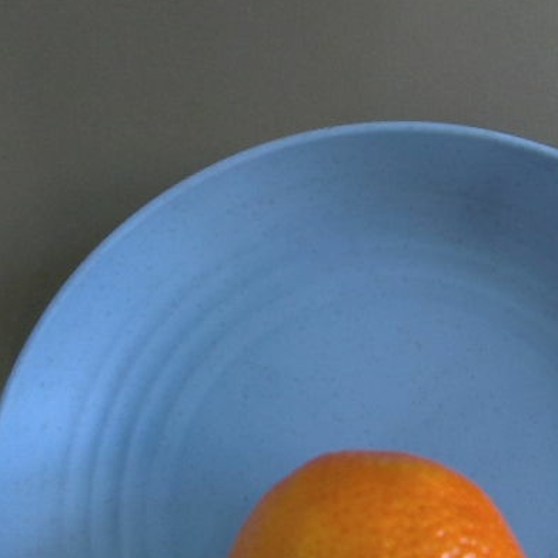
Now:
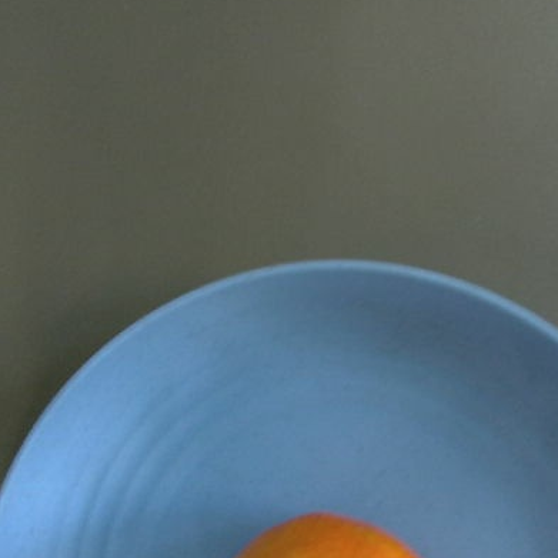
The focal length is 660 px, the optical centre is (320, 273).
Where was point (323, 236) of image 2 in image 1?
[391, 112]
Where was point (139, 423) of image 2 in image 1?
[179, 312]
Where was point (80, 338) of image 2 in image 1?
[111, 222]
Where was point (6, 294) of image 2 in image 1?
[27, 171]
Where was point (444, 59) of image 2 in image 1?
out of view
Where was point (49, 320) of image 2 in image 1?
[75, 201]
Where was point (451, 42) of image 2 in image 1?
out of view
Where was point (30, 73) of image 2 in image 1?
out of view
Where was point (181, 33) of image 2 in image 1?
out of view
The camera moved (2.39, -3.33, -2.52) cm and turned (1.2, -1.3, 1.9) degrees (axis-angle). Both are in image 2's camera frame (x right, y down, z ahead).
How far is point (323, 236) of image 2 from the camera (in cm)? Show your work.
Same point in image 1: (391, 112)
Lens distortion: small
Corrected for the turn = (391, 112) rotated by (-1.2, 1.3, -1.9) degrees = (401, 124)
Disparity in y = 124 - 236 = -112 px
Pixels from centre = 124 - 273 = -149 px
Depth = (focal length × move down - pixels from centre × move ahead) / disparity = (660 × (-3.33) - (-149) × (-2.52)) / (-112) = (-2197.8 - 375.48) / (-112) = -2573.28 / (-112) = 23.0 cm
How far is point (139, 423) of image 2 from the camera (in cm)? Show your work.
Same point in image 1: (179, 312)
Lens distortion: small
Corrected for the turn = (179, 312) rotated by (-1.2, 1.3, -1.9) degrees = (196, 330)
Disparity in y = 330 - 423 = -93 px
Pixels from centre = 330 - 273 = 57 px
Depth = (focal length × move down - pixels from centre × move ahead) / disparity = (660 × (-3.33) - 57 × (-2.52)) / (-93) = (-2197.8 - (-143.64)) / (-93) = -2054.16 / (-93) = 22.1 cm
